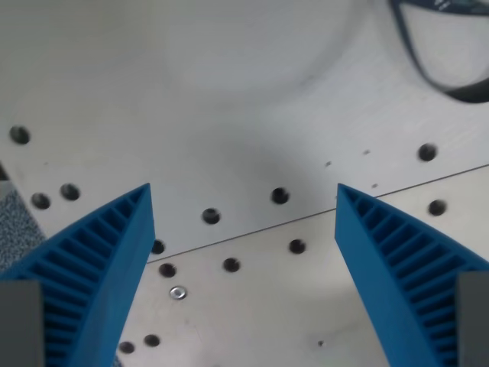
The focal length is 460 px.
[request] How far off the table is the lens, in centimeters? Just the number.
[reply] 39.7
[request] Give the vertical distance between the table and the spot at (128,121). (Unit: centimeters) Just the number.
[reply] 0.0
